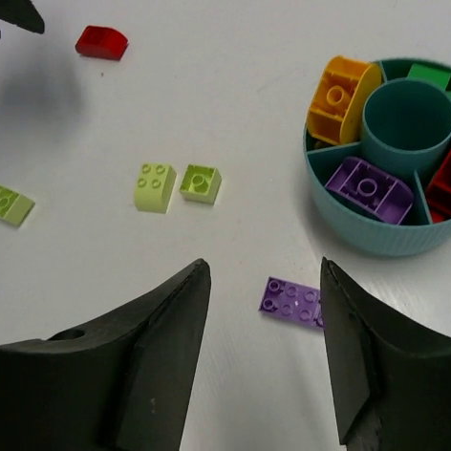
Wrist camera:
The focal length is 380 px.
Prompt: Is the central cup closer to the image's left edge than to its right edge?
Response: No

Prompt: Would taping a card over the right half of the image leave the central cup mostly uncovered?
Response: No

